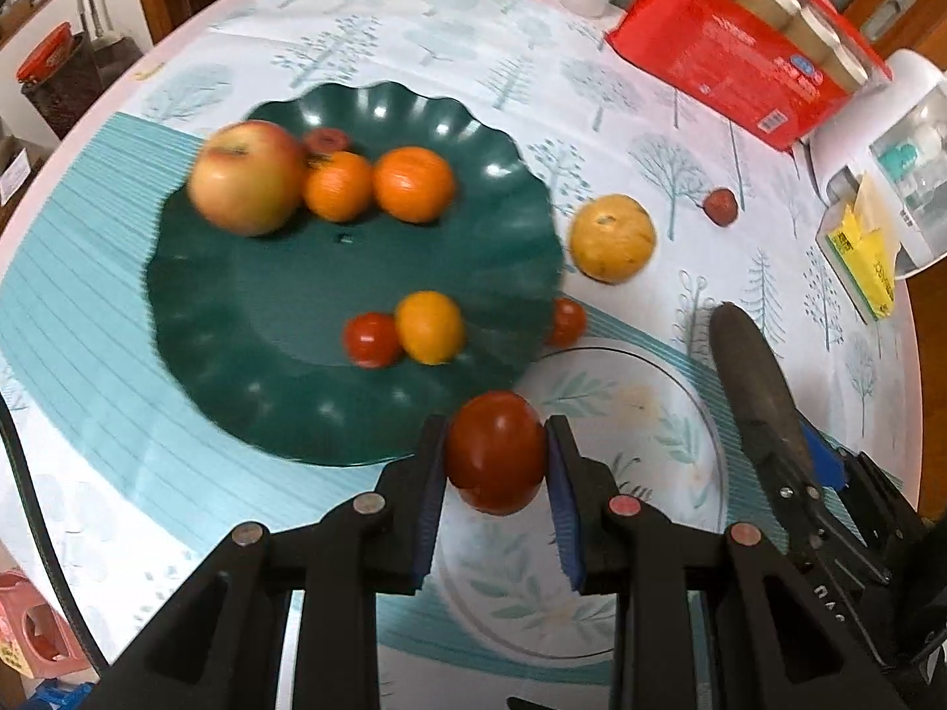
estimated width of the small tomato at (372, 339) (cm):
3
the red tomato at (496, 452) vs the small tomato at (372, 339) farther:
small tomato
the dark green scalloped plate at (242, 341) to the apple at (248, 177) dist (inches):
3
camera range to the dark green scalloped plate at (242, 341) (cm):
19
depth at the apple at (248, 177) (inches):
6
